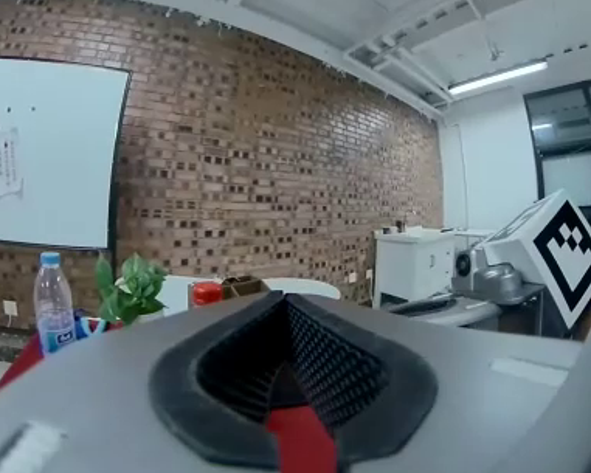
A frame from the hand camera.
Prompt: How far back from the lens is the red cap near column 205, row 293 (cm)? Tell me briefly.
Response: The red cap near column 205, row 293 lies at roughly 25.3 cm from the camera.

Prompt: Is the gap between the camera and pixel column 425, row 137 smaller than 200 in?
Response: Yes.

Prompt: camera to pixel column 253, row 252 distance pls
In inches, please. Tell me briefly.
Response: From where the picture was taken, pixel column 253, row 252 is about 66.8 in away.

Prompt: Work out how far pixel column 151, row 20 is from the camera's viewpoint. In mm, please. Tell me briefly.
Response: Seen from the camera, pixel column 151, row 20 lies at a depth of 1004 mm.

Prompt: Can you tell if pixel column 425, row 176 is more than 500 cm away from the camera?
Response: No.

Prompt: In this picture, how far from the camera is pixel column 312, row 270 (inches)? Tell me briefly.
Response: Measured from the camera, pixel column 312, row 270 is 79.9 in away.

